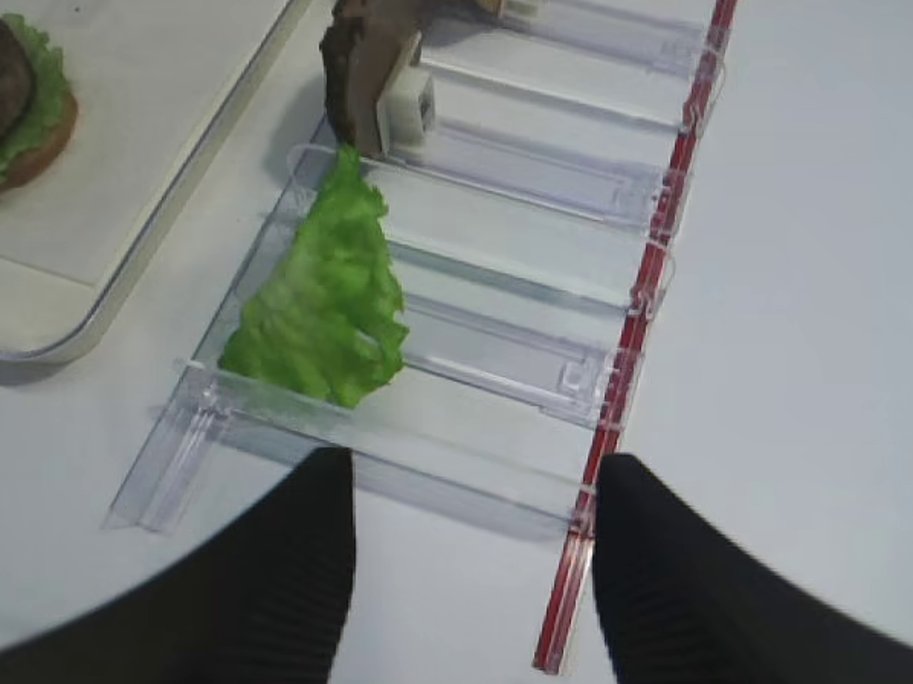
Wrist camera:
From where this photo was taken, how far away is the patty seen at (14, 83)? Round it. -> 36 cm
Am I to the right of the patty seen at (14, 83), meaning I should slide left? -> yes
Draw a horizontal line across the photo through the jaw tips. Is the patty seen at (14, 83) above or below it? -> above
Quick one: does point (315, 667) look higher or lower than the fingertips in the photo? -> lower
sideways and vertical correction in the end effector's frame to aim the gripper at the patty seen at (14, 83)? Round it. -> 22 cm to the left, then 5 cm up
